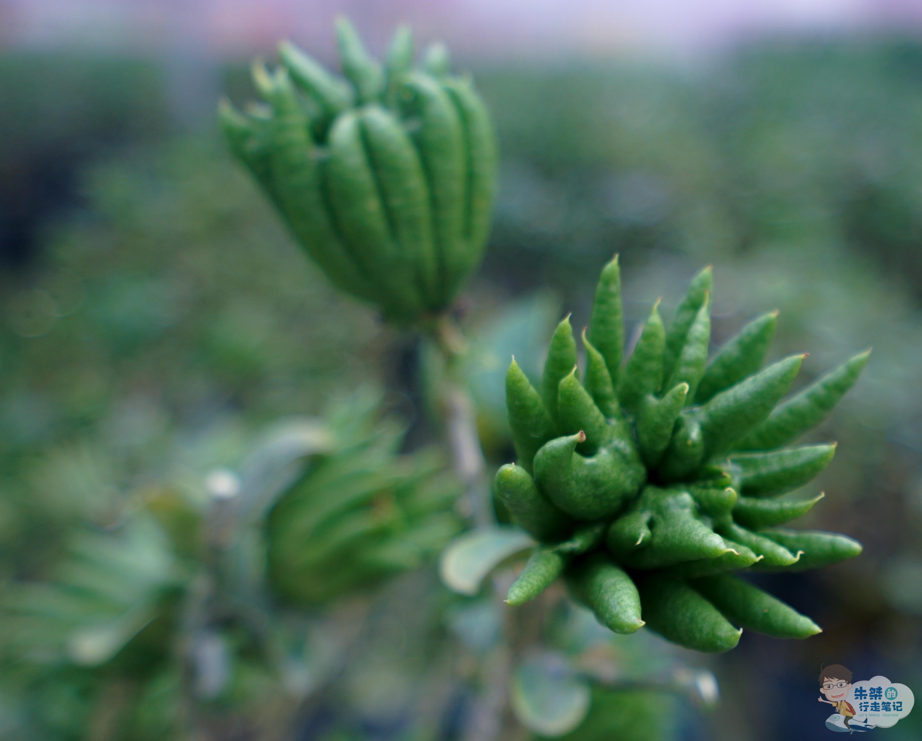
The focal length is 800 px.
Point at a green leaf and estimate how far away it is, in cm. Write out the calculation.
Pixel: (480, 556)
Edges: (441, 578), (525, 532)
Size in pixels = √((525 - 441)² + (578 - 532)²) = 96 px
Real size ≈ 2.4 cm
Distance = focal length × real size / size in pixels = 800 × 2.4 / 96 = 20.0 cm
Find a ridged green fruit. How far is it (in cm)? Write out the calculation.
Pixel: (670, 471)
Edges: (604, 268), (737, 639)
Size in pixels = √((737 - 604)² + (639 - 268)²) = 394 px
Real size ≈ 9.2 cm
Distance = focal length × real size / size in pixels = 800 × 9.2 / 394 = 18.7 cm
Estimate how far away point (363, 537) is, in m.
0.28
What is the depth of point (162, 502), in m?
0.27
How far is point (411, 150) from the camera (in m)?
0.24
